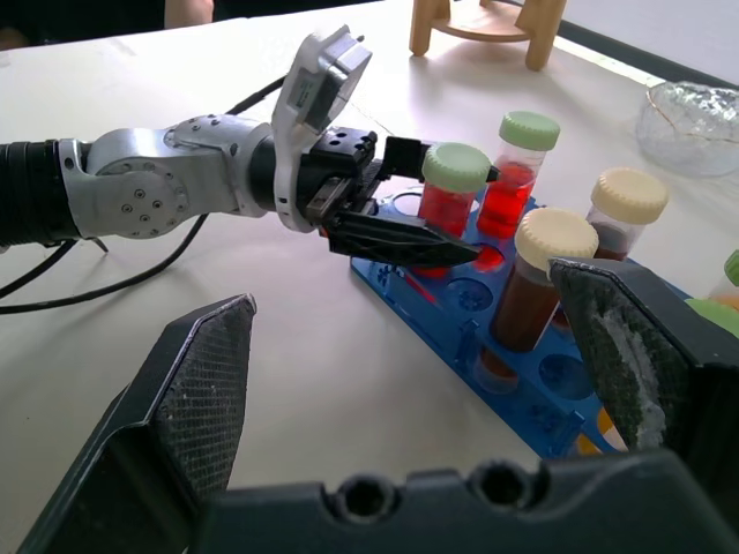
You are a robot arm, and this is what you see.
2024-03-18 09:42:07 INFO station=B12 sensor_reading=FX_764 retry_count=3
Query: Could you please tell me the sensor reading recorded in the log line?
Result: The sensor reading recorded is FX_764.
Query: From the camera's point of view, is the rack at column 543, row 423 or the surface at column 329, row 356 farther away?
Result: The surface at column 329, row 356.
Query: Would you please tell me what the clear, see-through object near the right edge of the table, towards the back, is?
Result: It looks like a clear bowl.
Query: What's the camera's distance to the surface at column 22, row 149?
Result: 22.7 cm.
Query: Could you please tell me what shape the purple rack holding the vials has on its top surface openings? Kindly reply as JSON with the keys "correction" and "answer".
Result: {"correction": "The rack is blue, not purple.", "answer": "round"}
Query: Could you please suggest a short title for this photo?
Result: Robot arm gripping a capped vial
